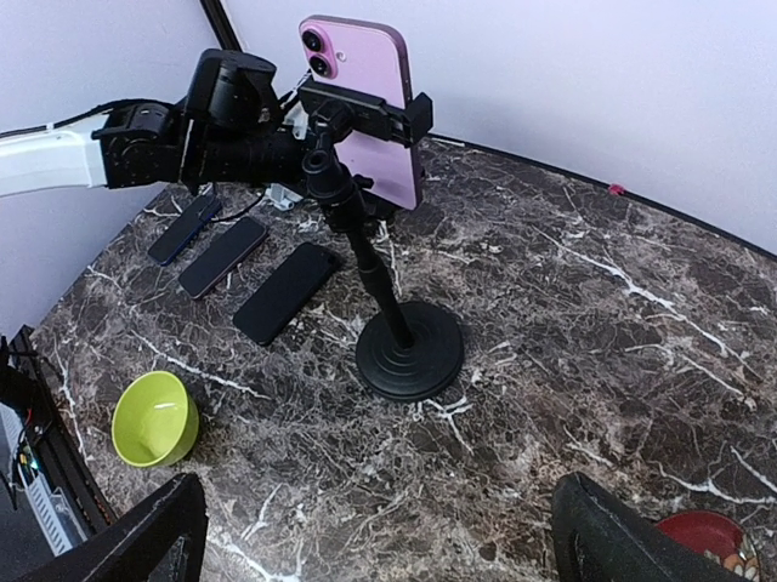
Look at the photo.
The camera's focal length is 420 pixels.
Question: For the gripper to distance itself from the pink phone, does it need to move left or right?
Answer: right

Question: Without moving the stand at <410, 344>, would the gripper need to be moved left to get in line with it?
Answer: no

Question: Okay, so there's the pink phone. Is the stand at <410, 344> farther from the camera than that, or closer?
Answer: farther

